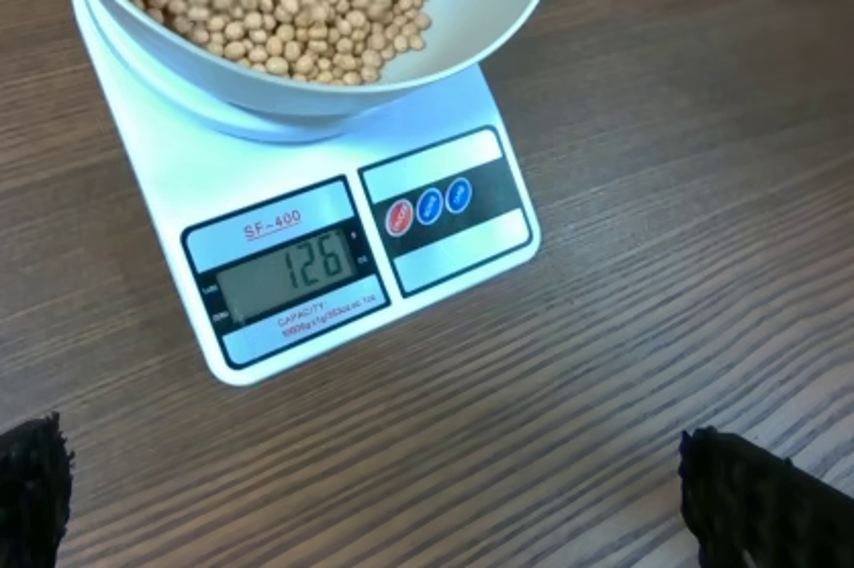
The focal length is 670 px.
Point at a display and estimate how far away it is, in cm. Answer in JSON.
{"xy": [293, 272], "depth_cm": 25.4}
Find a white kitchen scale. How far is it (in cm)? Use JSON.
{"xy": [338, 217], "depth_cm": 26.2}
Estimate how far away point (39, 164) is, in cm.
25.0
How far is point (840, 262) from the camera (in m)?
0.37
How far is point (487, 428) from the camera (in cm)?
28.6
